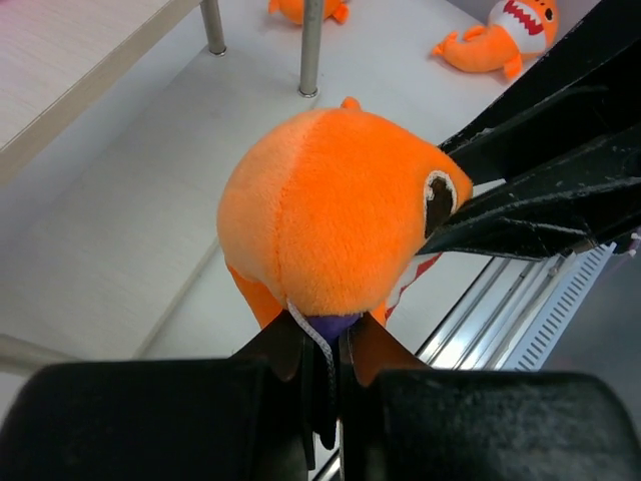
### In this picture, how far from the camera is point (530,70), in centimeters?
13.8

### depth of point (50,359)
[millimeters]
301

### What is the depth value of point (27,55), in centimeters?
20.1

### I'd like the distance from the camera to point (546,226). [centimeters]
15.9

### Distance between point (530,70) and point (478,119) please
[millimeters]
23

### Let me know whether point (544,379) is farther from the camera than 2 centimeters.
Yes.

